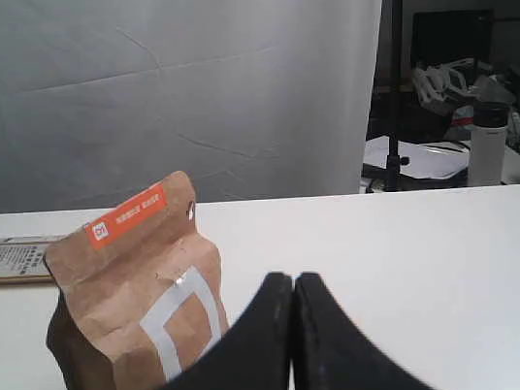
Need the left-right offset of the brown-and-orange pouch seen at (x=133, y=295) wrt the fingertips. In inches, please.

left by 3.8

